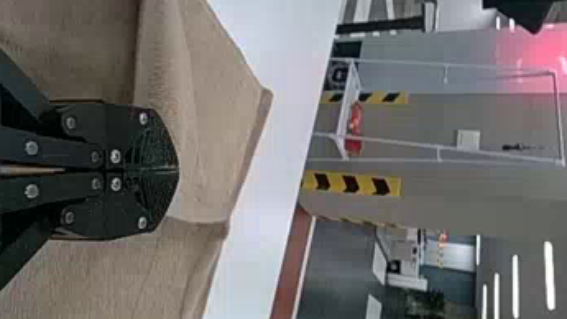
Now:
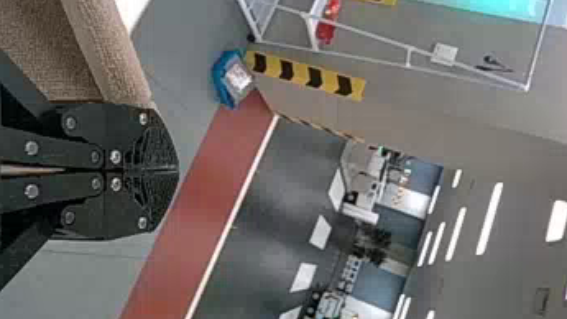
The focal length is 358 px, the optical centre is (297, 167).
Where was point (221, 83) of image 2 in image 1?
hidden
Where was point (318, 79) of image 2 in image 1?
[354, 185]
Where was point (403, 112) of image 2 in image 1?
[444, 201]
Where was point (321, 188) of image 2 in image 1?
[364, 268]
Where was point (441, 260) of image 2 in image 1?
[508, 318]
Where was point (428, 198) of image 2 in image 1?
[471, 247]
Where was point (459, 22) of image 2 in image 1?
[474, 107]
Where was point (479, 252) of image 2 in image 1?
[550, 306]
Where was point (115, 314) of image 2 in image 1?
out of view
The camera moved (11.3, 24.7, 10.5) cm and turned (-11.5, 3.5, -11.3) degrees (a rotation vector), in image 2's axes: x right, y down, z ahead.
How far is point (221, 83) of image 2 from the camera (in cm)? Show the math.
In image 1: hidden, so can't triangulate
Depth by eye: about 204.7 cm
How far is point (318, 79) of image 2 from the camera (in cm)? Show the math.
In image 1: (354, 185)
Lens distortion: small
With the camera's turn undone = (354, 185) rotated by (11.5, -3.5, 11.3) degrees = (335, 122)
Parallax in y = 122 - 79 = 43 px
Pixels from centre = 122 - 167 = -45 px
Depth = (focal length * move down - pixels from centre * move ahead) / parallax = (358 * 24.7 - (-45) * 10.5) / 43 = (8842.6 - (-472.5)) / 43 = 9315.1 / 43 = 216.6 cm
